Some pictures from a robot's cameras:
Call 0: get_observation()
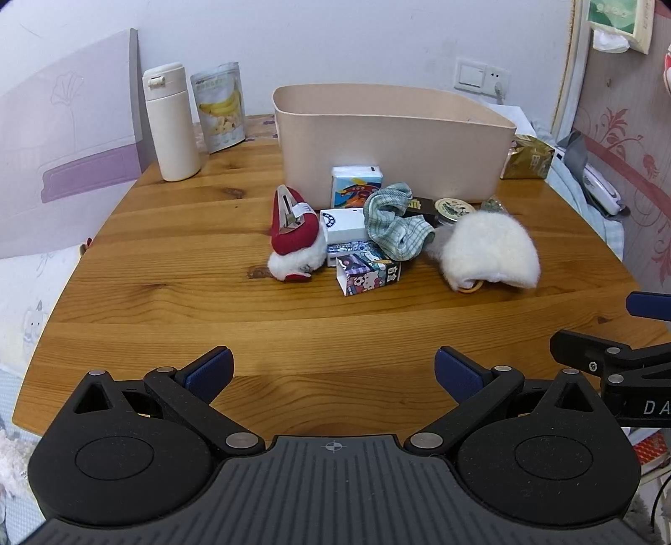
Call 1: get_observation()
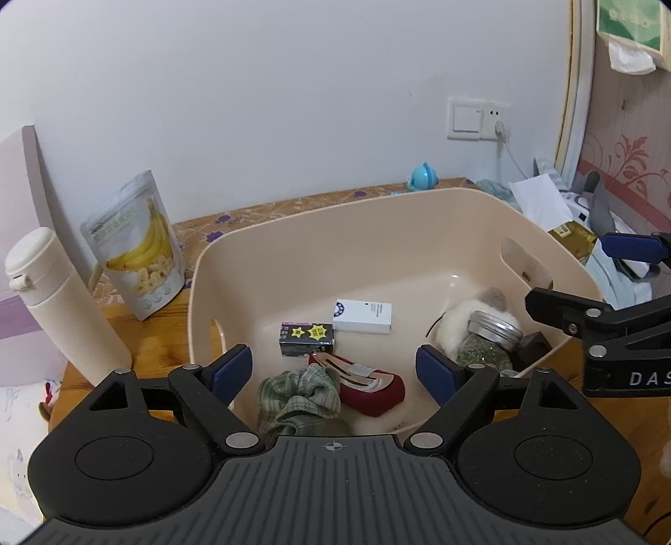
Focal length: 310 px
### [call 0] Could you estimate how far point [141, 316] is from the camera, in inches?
9 inches.

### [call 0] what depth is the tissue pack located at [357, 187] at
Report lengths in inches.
12 inches.

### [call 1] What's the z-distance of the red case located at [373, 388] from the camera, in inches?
8 inches.

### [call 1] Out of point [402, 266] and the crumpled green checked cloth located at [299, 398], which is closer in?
The crumpled green checked cloth located at [299, 398].

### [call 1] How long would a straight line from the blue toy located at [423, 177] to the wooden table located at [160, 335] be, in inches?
18 inches.

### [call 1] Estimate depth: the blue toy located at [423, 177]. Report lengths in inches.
19 inches.

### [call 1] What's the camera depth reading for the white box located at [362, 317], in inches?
12 inches.

